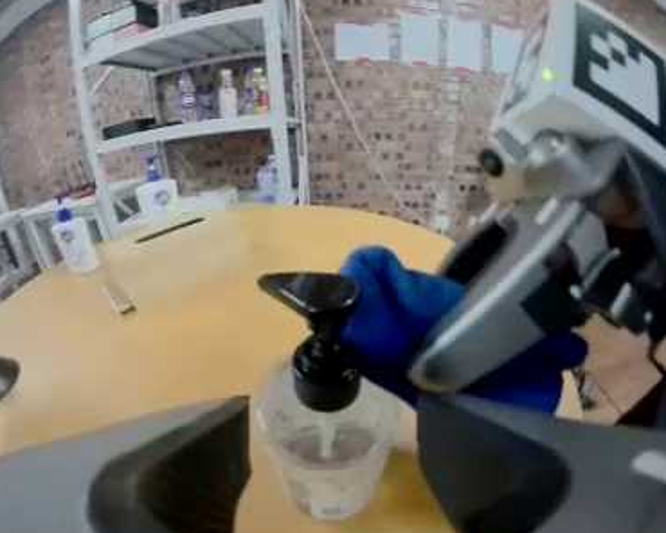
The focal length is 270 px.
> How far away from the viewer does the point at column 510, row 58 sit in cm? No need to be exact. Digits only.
119
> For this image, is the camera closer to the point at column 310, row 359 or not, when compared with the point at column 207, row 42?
yes
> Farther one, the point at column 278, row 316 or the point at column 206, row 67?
point at column 206, row 67
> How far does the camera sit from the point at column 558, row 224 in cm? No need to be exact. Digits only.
10
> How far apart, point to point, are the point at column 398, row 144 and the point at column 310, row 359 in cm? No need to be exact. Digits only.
162
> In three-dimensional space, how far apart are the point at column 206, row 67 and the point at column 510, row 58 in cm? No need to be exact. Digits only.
178
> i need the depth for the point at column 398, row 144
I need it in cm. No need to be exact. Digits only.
149
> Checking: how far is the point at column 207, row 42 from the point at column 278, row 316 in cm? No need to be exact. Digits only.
137
